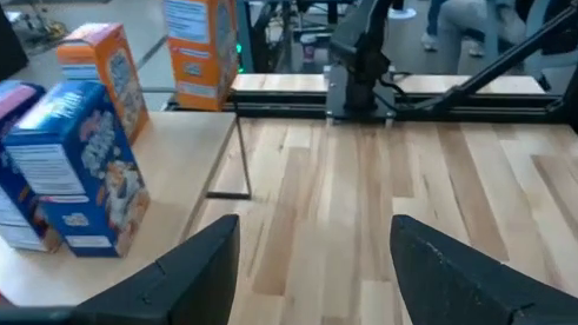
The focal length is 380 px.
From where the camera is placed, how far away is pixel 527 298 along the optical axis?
0.061m

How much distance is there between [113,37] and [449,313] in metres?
0.410

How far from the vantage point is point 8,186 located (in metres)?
0.271

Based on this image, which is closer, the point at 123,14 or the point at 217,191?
the point at 217,191

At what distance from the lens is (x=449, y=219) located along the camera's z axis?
20.31 inches

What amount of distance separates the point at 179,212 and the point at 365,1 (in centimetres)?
46.5

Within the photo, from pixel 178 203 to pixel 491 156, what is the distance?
1.653 ft

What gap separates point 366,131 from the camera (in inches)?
27.17

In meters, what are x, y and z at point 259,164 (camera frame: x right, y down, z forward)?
(-0.049, 0.003, 0.634)

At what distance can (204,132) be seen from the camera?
0.451 meters

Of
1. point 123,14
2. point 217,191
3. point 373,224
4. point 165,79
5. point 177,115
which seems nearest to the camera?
point 177,115

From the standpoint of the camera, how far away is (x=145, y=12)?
420.3 cm

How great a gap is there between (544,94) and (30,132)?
0.807 meters

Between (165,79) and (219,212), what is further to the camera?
(165,79)

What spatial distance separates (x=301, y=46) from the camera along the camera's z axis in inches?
101.05

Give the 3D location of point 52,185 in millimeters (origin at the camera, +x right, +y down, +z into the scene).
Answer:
(-162, 16, 258)

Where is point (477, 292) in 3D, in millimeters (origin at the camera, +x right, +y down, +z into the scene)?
(33, 23, 66)

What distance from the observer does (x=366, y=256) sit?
47.7 cm

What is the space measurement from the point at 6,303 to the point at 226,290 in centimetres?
22.4

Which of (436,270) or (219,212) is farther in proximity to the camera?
(219,212)

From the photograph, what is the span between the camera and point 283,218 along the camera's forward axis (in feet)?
1.760

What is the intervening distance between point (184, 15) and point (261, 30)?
193.5cm

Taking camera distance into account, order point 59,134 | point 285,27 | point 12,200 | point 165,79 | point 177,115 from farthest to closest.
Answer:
point 165,79 → point 285,27 → point 177,115 → point 12,200 → point 59,134
